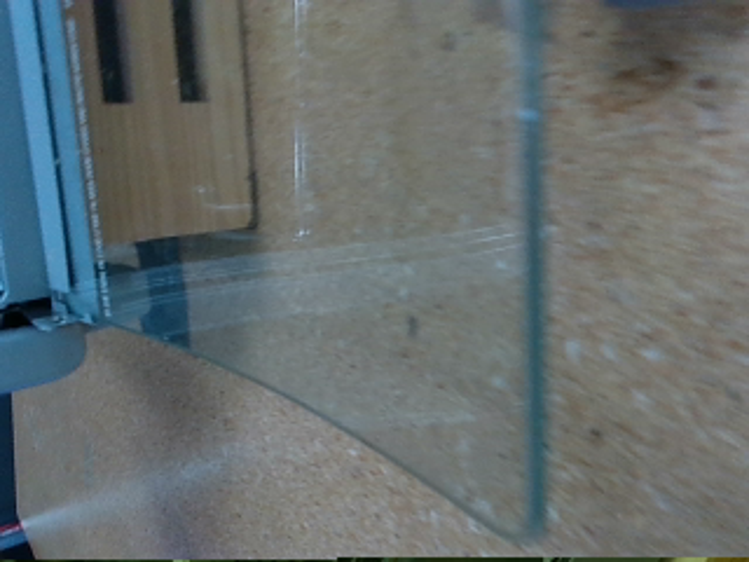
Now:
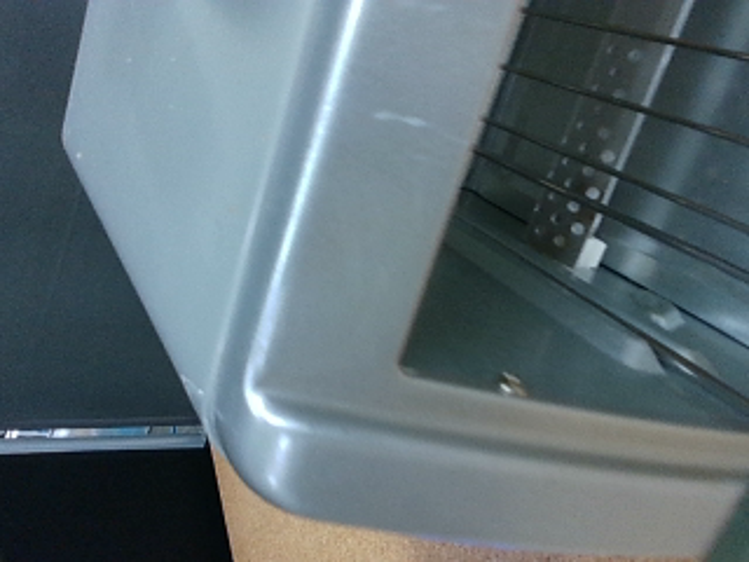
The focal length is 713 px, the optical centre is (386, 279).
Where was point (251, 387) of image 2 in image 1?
out of view
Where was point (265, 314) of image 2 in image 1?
out of view
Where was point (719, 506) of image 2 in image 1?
out of view
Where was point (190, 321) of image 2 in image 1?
out of view
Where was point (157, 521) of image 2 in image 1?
out of view
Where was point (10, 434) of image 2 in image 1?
out of view
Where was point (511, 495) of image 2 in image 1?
out of view
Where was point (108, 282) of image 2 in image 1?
out of view
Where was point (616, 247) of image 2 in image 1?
out of view
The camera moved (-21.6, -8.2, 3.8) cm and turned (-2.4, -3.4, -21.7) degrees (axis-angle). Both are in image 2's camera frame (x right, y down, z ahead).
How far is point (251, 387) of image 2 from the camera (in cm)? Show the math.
In image 1: out of view, so can't triangulate
Depth by eye ≈ 11.5 cm
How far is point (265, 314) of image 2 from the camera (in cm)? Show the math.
In image 1: out of view, so can't triangulate
Depth by eye ≈ 11.2 cm
